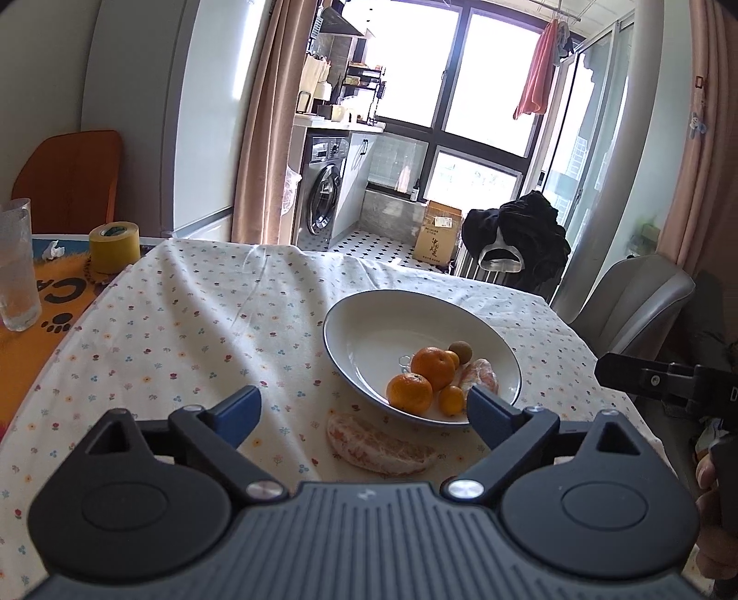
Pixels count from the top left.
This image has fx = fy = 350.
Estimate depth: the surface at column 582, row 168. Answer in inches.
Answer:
51.5 inches or so.
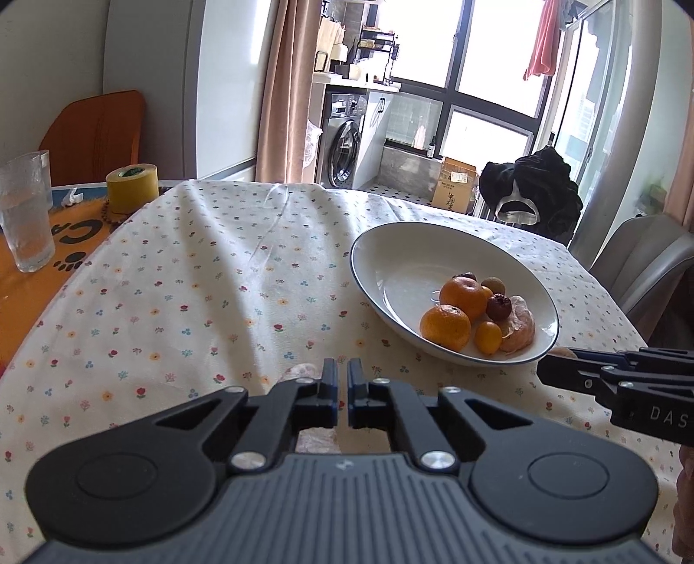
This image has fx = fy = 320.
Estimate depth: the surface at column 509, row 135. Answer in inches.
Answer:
89.3 inches or so.
